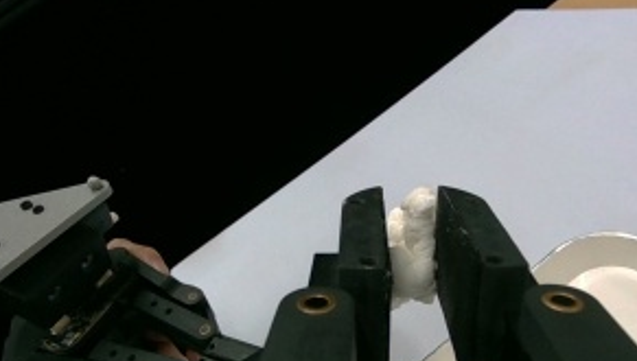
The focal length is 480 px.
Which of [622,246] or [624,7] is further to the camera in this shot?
[624,7]

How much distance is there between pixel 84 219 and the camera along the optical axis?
0.248 metres

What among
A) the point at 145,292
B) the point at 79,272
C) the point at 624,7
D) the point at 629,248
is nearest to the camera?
the point at 629,248

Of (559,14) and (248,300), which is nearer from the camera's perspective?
(248,300)

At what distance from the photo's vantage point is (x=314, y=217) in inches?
17.75

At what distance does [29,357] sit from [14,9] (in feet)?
3.369

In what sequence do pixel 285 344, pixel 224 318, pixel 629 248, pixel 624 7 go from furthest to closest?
1. pixel 624 7
2. pixel 224 318
3. pixel 629 248
4. pixel 285 344

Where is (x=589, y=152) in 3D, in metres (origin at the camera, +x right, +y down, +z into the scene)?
(0.179, -0.019, 0.296)

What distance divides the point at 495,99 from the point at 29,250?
370 millimetres

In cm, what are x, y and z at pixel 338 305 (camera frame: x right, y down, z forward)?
(0.3, 1.8, 6.8)

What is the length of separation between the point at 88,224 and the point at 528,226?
0.244 m

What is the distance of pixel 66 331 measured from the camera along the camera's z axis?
0.246 meters

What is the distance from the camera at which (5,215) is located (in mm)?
230

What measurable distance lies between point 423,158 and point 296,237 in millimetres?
136

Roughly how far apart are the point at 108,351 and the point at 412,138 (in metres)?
0.319

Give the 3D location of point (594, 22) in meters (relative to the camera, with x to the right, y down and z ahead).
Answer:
(0.263, -0.151, 0.431)

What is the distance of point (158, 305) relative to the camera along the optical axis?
10.17 inches

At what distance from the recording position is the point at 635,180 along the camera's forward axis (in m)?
0.255

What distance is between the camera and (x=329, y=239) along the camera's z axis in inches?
15.86

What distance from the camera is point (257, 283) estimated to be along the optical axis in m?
0.417

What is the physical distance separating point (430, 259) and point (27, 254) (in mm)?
198

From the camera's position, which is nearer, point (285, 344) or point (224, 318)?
point (285, 344)

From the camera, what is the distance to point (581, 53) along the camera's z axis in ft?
1.321
